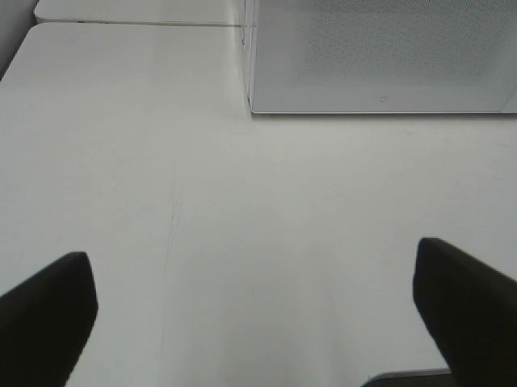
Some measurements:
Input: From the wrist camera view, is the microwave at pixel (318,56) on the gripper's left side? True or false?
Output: False.
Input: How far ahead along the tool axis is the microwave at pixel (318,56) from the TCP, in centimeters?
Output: 38.4
